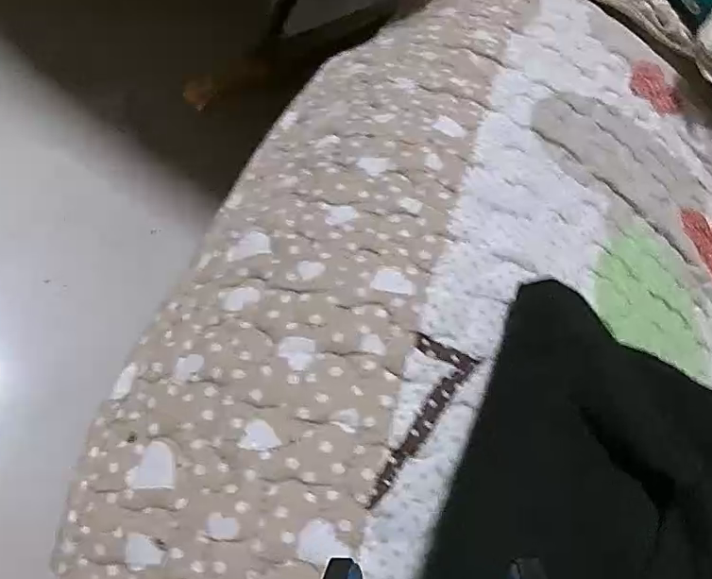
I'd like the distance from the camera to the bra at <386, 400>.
I can't spot any bra.

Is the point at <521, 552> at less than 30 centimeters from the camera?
yes

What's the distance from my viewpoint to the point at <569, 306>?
The depth is 20.2 centimeters.

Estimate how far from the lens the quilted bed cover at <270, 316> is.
About 19.7 centimeters.

